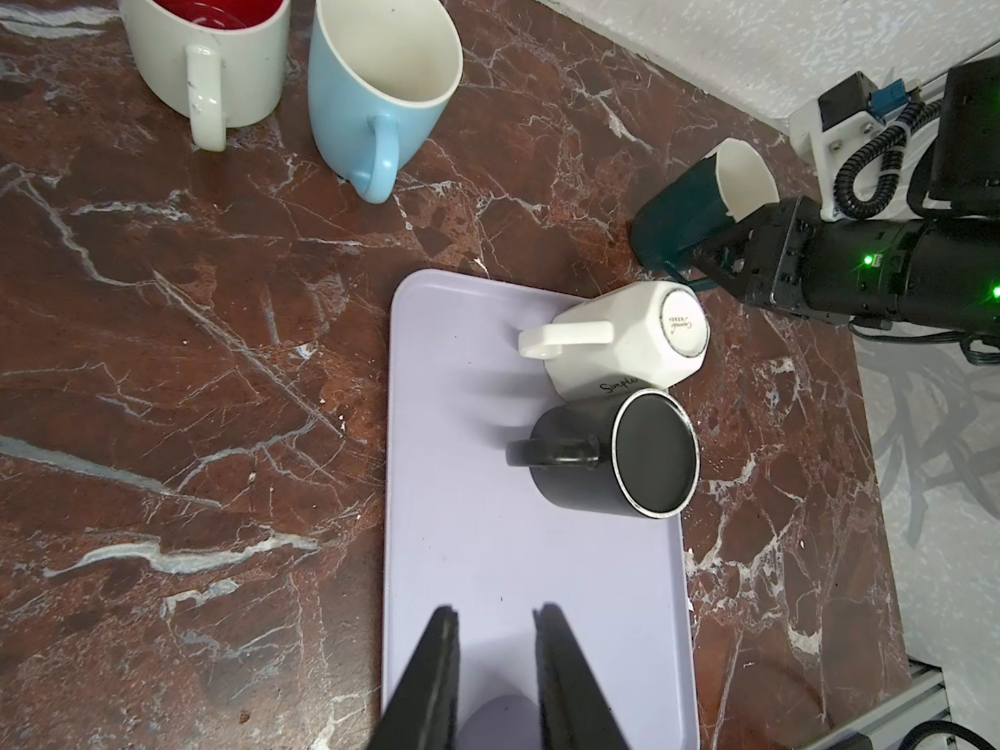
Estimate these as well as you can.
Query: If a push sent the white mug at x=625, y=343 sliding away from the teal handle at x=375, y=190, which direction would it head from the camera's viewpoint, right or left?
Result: right
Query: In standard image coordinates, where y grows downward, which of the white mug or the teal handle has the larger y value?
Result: the white mug
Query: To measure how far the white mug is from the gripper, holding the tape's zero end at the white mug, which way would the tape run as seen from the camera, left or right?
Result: left
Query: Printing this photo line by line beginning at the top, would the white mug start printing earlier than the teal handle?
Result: no
